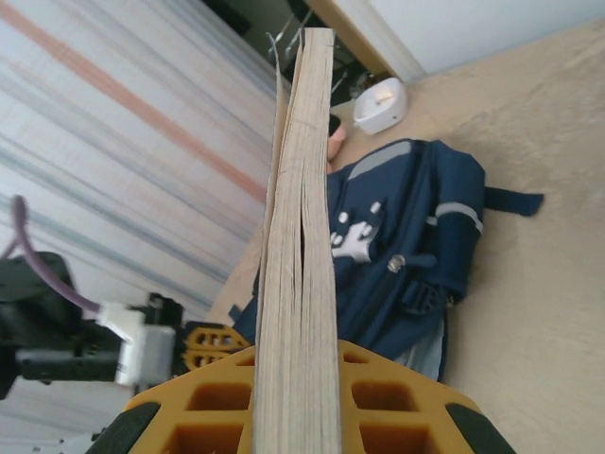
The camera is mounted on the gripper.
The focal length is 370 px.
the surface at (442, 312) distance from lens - 346 millimeters.
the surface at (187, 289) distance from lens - 839 millimeters.
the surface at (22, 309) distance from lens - 278 millimeters.
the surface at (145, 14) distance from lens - 731 millimeters.
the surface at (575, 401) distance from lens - 266 millimeters.
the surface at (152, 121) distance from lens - 766 millimeters.
